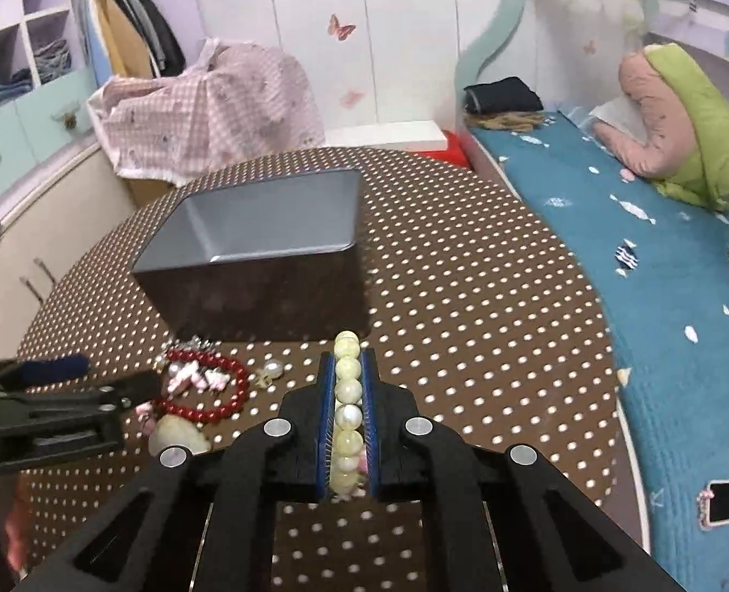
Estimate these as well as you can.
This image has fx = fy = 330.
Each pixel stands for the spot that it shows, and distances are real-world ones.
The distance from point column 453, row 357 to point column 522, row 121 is 1.349 meters.
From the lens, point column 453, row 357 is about 0.187 meters away.
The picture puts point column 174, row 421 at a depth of 0.162 meters.
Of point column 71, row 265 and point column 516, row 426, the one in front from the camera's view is point column 516, row 426.
